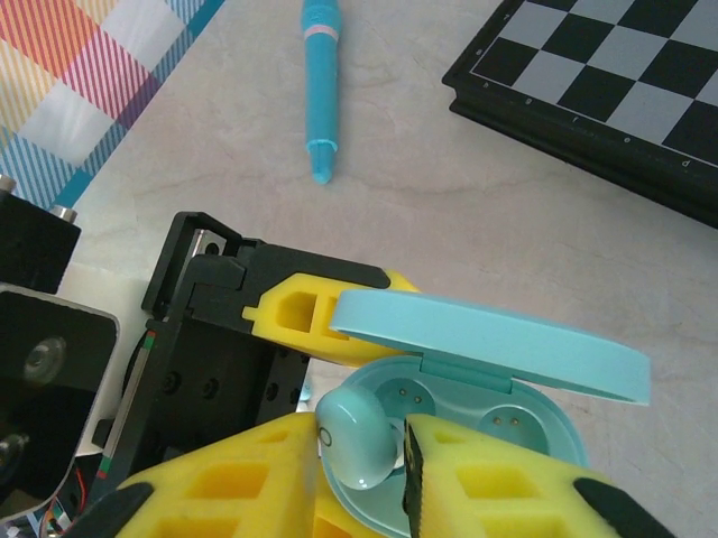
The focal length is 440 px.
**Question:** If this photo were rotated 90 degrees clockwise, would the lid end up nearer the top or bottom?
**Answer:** Bottom.

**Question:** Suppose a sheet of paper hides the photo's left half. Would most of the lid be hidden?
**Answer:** No.

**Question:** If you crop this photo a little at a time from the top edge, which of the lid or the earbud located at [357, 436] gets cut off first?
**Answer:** The lid.

